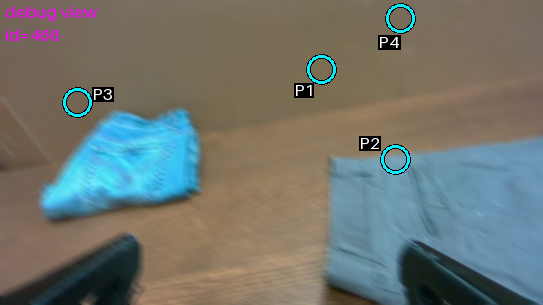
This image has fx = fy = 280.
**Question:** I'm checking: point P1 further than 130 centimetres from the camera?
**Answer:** nope

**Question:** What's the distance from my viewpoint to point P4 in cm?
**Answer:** 55.3 centimetres from the camera.

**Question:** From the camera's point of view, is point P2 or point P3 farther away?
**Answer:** Point P3 lies farther out.

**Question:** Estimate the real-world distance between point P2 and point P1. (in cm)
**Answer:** 26.0 centimetres

